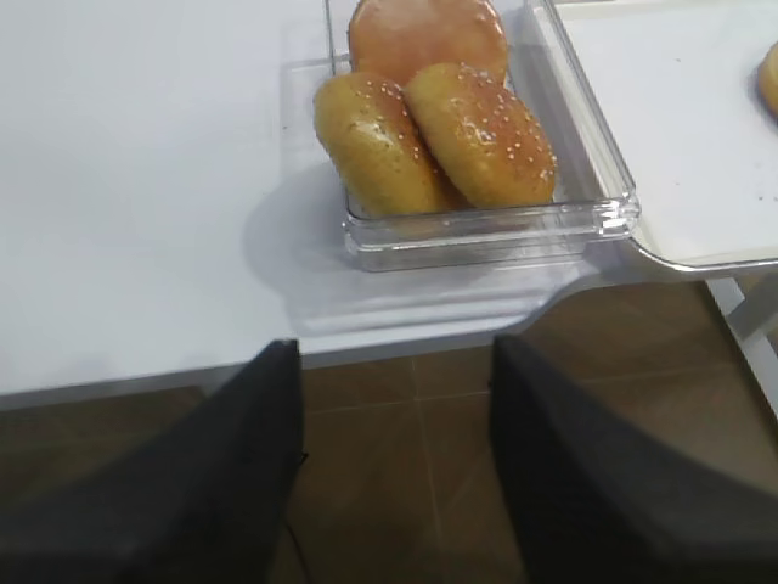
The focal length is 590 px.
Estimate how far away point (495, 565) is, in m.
1.005
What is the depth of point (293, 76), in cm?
39.6
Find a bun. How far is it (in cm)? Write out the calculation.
Position in the image: (438, 135)
Opposite edges: (435, 64), (530, 205)
Size in the image = sqrt((530 - 435)^2 + (205 - 64)^2) = 170 px
Real size ≈ 7.6 cm
Distance = focal length * real size / size in the image = 590 * 7.6 / 170 = 26.4 cm
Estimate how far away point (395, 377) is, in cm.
114.7
